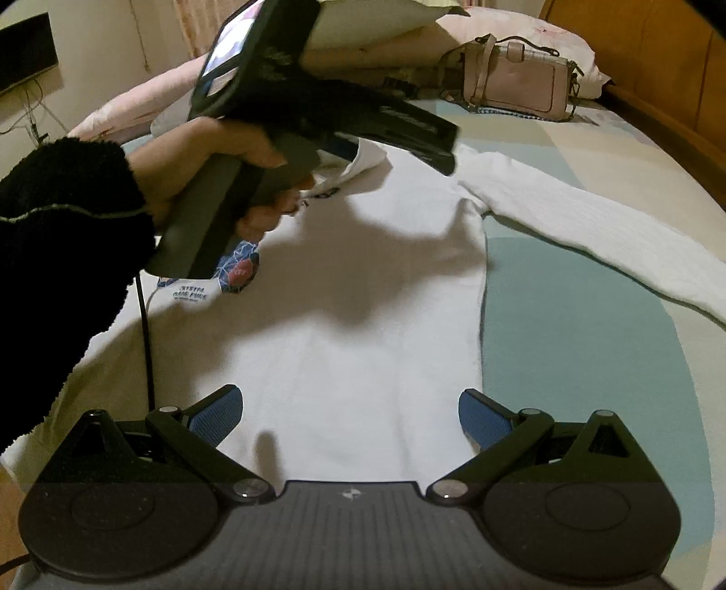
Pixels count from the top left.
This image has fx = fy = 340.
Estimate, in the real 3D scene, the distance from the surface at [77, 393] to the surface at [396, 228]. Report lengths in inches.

11.5in

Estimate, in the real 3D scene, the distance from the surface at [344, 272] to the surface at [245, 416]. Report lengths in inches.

4.7in

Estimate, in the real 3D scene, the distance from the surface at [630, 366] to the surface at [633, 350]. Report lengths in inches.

0.6in

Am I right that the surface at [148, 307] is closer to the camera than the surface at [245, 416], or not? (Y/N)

N

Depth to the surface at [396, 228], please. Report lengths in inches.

10.4in

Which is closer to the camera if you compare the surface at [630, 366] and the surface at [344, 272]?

the surface at [630, 366]

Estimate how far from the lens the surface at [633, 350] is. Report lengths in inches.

6.3in

